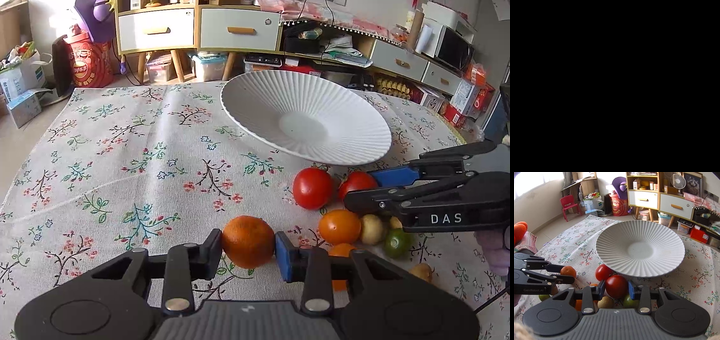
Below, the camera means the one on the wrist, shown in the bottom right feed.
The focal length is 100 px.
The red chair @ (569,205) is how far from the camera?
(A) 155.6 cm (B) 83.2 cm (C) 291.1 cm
A
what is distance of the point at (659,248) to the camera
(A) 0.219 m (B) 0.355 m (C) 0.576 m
A
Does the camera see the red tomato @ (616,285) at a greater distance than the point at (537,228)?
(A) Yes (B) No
B
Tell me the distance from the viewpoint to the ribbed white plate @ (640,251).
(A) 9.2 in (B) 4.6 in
A
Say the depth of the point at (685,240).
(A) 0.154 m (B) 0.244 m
B
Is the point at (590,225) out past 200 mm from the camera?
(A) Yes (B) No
A
